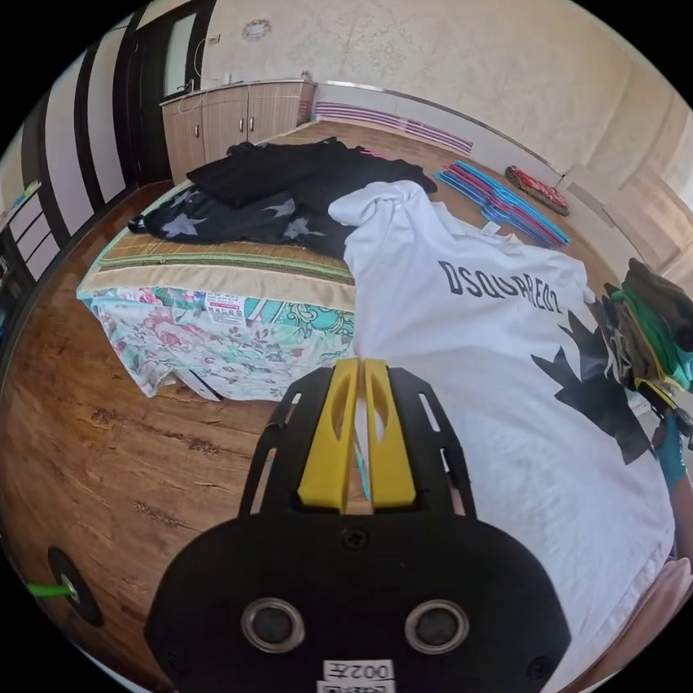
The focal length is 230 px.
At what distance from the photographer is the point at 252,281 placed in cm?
23.3

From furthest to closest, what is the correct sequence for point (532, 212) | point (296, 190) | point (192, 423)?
1. point (192, 423)
2. point (532, 212)
3. point (296, 190)

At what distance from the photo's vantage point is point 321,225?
11.38 inches

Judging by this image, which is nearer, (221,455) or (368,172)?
(368,172)

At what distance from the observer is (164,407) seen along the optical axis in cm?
62.4

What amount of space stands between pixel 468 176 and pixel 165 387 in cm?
121.8

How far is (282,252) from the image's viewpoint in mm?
253

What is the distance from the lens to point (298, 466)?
6.7cm

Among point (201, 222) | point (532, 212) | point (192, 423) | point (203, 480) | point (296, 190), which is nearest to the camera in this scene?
point (201, 222)

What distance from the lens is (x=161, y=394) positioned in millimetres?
646

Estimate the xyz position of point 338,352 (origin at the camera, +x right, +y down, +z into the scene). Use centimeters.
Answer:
(-1.0, 0.7, 28.3)

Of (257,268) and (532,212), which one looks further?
(532,212)

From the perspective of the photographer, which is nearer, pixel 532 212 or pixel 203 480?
pixel 532 212

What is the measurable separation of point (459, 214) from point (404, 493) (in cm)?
56.7

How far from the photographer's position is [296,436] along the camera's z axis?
78 mm

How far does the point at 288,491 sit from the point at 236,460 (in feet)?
2.21

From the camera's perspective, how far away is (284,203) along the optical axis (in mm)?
314

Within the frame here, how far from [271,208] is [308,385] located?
32.2 cm

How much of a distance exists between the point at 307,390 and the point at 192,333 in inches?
10.17

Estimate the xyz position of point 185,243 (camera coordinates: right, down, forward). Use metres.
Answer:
(-0.218, -0.138, 0.251)

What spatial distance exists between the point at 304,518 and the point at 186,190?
22.92 inches

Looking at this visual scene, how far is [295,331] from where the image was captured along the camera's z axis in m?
0.26

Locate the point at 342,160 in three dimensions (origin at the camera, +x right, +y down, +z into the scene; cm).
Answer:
(-1.9, -45.7, 46.4)
